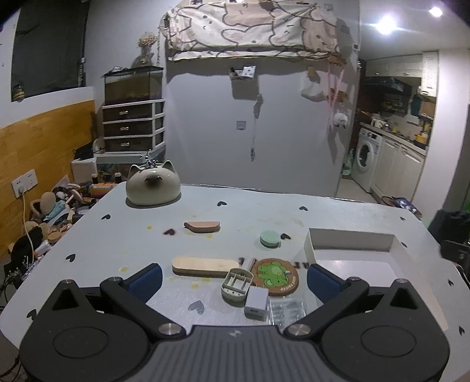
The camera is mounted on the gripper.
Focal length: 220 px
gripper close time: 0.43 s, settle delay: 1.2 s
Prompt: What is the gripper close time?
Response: The gripper close time is 0.43 s.

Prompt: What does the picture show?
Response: A robot's black gripper reaches over a white table holding a white tray, wooden pieces and other small objects, with grey partitions and a front-loading washing machine behind.

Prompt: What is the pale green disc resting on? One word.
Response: Table

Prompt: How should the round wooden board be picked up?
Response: Grip it by its rim

Prompt: width check, the object at (236, 284) vs 2 cm: is it wider
Response: yes

